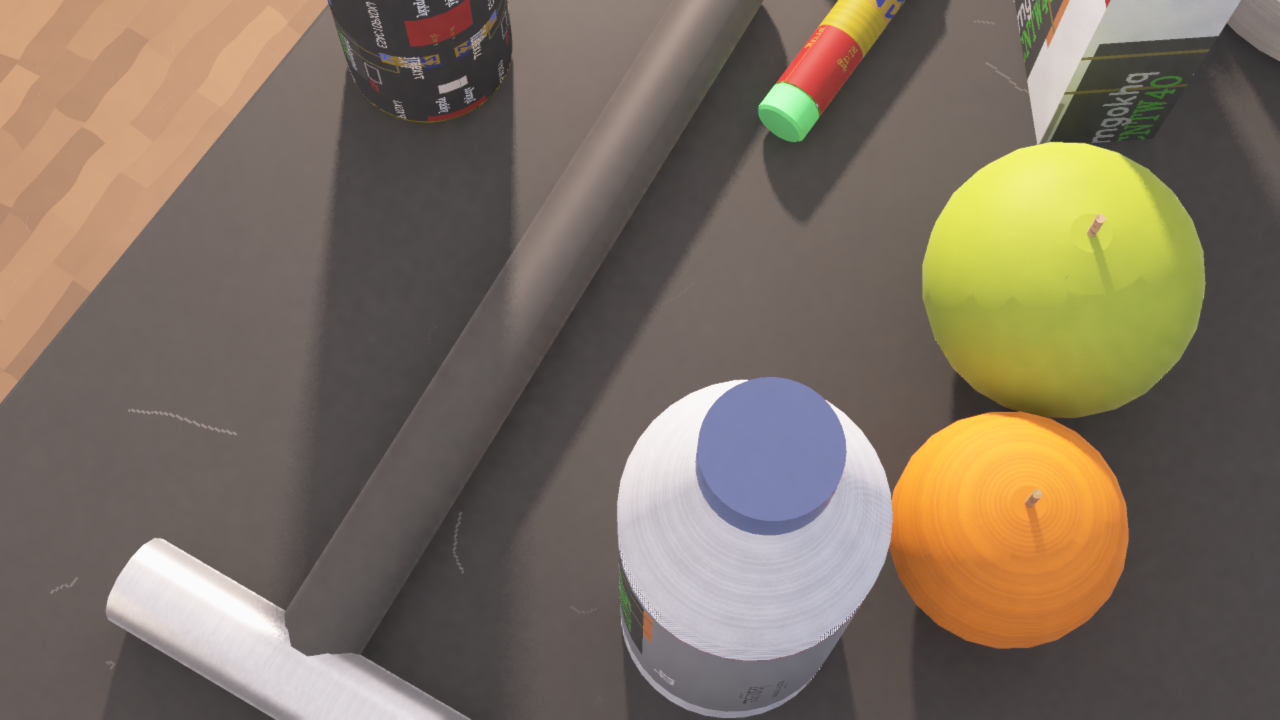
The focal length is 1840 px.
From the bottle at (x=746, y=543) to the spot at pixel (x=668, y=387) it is one hundred seventy-six millimetres.
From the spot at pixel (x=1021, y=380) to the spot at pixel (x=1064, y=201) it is fifty millimetres.
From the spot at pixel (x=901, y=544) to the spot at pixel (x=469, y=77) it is one hundred ninety-three millimetres.
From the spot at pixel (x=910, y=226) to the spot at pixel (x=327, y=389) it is one hundred eighty-seven millimetres.
